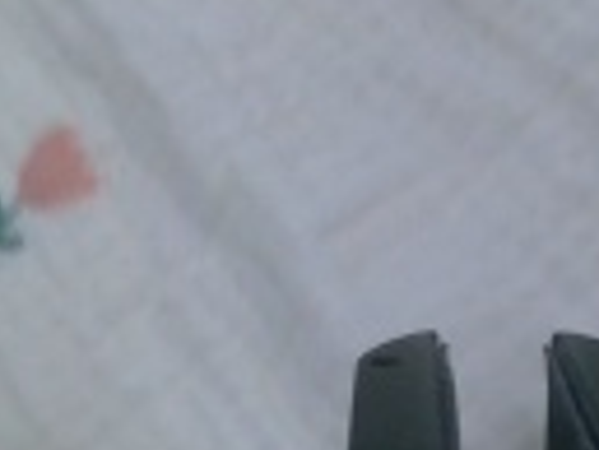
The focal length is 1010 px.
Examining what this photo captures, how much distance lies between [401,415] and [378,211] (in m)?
0.061

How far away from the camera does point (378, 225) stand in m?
0.141

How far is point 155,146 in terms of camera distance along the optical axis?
0.559ft

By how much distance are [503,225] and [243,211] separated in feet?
0.130

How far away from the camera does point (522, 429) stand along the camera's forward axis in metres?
0.109

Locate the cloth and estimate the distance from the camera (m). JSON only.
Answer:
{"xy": [355, 104], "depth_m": 0.163}

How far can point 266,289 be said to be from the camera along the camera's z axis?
5.53 inches

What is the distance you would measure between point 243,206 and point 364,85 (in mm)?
29

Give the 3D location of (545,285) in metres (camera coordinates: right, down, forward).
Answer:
(0.031, 0.007, 0.123)

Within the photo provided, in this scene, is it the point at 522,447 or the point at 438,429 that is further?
the point at 522,447

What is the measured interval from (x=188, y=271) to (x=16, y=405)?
30mm

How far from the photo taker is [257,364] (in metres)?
0.132

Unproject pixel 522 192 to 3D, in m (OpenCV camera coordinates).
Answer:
(0.032, -0.005, 0.143)

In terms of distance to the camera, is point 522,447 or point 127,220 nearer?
point 522,447

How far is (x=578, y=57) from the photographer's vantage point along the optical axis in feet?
0.505

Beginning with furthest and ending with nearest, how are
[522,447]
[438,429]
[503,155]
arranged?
[503,155] > [522,447] > [438,429]

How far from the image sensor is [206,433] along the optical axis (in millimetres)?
126

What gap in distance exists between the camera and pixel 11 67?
19.1 cm
